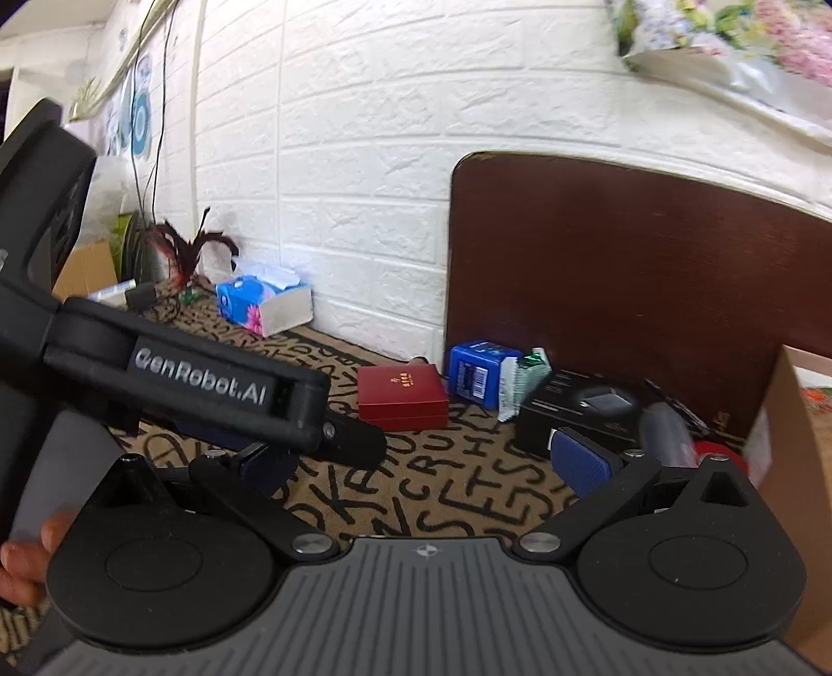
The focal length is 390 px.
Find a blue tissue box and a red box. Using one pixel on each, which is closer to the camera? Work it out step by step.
Blue tissue box: pixel (263, 304), depth: about 51.6 cm
Red box: pixel (403, 397), depth: about 34.7 cm
Compare the depths: 34.7 < 51.6
Answer: red box
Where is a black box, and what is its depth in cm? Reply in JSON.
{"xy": [583, 416], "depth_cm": 29.3}
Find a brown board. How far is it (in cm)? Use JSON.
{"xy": [624, 271], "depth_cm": 32.0}
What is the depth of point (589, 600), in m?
0.042
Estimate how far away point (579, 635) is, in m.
0.036
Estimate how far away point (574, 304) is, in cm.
36.0
